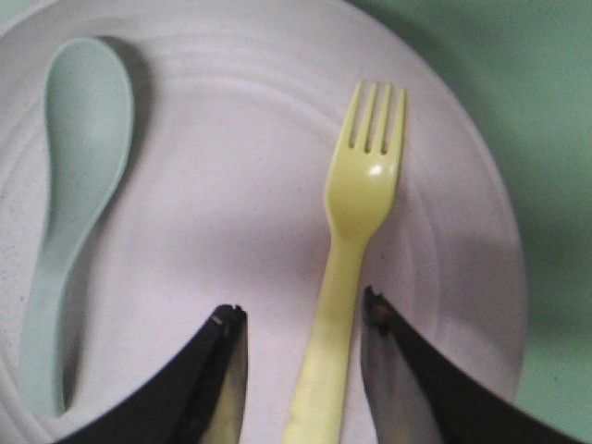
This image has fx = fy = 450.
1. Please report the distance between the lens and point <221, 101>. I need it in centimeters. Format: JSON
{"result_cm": 17.9}
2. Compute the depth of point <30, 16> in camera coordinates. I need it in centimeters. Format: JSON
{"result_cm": 17.0}
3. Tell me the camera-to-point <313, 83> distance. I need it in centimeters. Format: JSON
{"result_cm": 17.5}
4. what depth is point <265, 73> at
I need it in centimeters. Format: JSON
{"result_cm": 17.7}
